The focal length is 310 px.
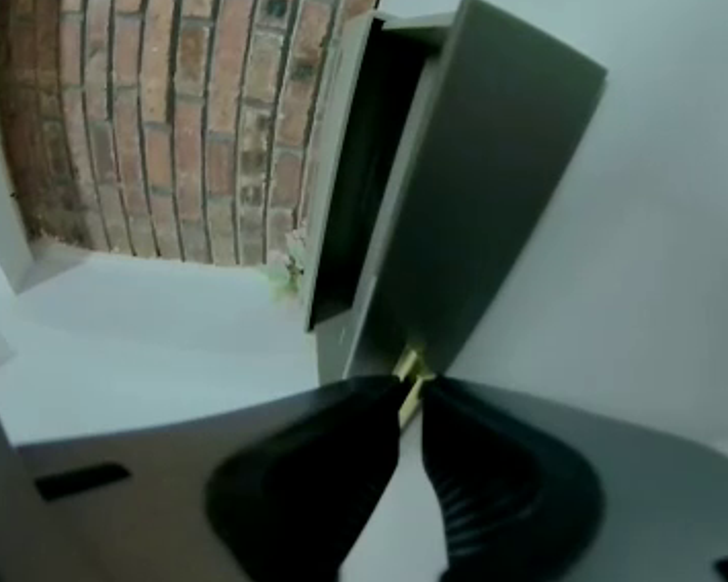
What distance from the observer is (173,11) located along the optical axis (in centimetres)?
31.1

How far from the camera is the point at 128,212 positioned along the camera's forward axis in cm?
54.6

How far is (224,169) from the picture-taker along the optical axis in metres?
0.507

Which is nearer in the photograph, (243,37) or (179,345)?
(243,37)

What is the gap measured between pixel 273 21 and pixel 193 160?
274 millimetres

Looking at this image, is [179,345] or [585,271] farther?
[179,345]

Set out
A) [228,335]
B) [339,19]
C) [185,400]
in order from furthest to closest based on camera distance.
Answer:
[228,335] → [185,400] → [339,19]

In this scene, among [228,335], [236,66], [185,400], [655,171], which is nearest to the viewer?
[655,171]

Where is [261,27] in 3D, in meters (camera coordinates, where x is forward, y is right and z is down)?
(0.347, -0.167, -0.374)

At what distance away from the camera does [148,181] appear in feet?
1.659

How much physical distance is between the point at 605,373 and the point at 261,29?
1.763 feet

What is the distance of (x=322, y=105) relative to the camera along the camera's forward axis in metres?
0.442

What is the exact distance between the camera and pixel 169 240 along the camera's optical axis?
23.80 inches

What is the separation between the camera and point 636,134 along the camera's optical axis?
0.165ft

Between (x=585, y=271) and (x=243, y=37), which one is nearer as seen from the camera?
(x=585, y=271)

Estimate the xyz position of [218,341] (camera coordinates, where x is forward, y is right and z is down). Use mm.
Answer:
(573, -272, 99)

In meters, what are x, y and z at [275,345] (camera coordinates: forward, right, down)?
(0.593, -0.166, 0.105)

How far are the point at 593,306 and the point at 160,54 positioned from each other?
0.598m

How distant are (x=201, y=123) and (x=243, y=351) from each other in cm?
40.4

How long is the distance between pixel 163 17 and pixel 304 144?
0.308 m

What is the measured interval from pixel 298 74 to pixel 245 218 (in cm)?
29.1

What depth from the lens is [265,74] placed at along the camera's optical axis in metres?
0.399

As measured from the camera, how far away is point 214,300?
0.619 meters
